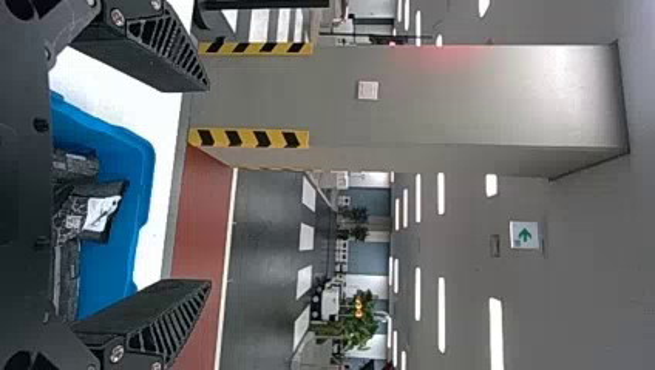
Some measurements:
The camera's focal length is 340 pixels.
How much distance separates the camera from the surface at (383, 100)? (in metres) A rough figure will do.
Somewhere near 2.1 m.
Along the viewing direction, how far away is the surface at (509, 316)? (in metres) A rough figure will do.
The camera is 3.4 m from the surface at (509, 316).
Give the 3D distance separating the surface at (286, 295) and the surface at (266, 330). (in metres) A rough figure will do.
Just about 1.1 m.
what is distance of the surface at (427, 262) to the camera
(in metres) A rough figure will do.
Around 7.3 m.
